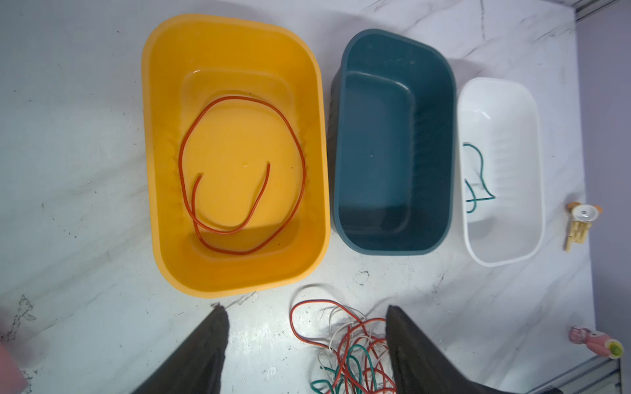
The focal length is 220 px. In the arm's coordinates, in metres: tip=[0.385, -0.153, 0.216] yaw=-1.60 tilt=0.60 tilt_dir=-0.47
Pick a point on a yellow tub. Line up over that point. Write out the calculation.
Yellow tub: at (209, 58)
Going straight down, the gripper lands at: (264, 249)
Offset right in the picture ≈ -0.065 m
Offset up in the picture ≈ 0.201 m
Picture right, in the arm's axes = (cos(yaw), sin(yaw)) = (cos(-1.60), sin(-1.60)) = (-0.029, -1.000)
Picture up, in the arm's axes = (-sin(yaw), cos(yaw)) = (1.000, -0.029)
Move = offset right × picture right + offset up × picture up = -0.065 × (-0.029, -1.000) + 0.201 × (1.000, -0.029) = (0.203, 0.059) m
New position = tip + move = (0.385, -0.153) + (0.203, 0.059) = (0.588, -0.094) m
Length of the move = √(0.203² + 0.059²) = 0.211 m
Lined up to begin with (within 0.02 m)? 0.211 ≥ 0.02, so no
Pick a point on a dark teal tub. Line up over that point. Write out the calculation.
Dark teal tub: at (393, 89)
Going straight down, the gripper lands at: (264, 249)
Offset right in the picture ≈ 0.186 m
Offset up in the picture ≈ 0.213 m
Picture right, in the arm's axes = (cos(yaw), sin(yaw)) = (cos(-1.60), sin(-1.60)) = (-0.029, -1.000)
Picture up, in the arm's axes = (-sin(yaw), cos(yaw)) = (1.000, -0.029)
Move = offset right × picture right + offset up × picture up = 0.186 × (-0.029, -1.000) + 0.213 × (1.000, -0.029) = (0.208, -0.192) m
New position = tip + move = (0.385, -0.153) + (0.208, -0.192) = (0.593, -0.345) m
Length of the move = √(0.208² + (-0.192)²) = 0.283 m
Lined up to begin with (within 0.02 m)? 0.283 ≥ 0.02, so no
